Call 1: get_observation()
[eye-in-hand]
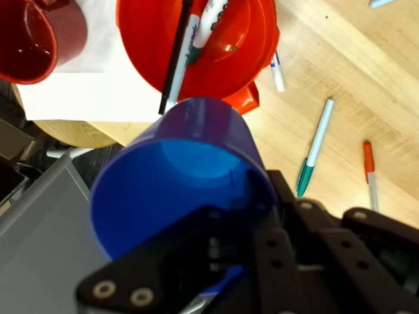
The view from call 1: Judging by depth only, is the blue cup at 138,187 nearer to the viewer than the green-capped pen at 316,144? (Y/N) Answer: Y
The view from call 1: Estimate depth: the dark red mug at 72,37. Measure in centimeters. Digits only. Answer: 33.6
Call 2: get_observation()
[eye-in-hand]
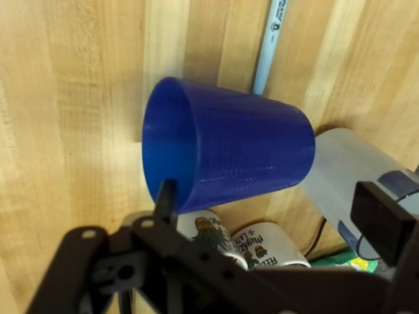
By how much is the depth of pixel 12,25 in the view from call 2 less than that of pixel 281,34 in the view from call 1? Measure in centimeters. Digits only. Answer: 18.0
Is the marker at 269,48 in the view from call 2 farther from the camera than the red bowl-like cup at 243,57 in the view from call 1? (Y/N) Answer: N
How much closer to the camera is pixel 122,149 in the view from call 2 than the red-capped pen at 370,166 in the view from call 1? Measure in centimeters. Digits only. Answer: 16.9
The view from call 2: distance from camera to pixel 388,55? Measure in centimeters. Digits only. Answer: 26.9
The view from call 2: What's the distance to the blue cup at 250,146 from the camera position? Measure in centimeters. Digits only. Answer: 16.7
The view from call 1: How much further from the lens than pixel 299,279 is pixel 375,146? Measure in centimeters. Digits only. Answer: 31.8
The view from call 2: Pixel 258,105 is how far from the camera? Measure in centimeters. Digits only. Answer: 18.2
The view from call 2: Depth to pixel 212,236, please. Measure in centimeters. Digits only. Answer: 26.4
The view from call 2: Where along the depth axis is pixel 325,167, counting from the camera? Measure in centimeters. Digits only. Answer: 26.3
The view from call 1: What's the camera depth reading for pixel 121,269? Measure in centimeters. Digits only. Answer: 8.9
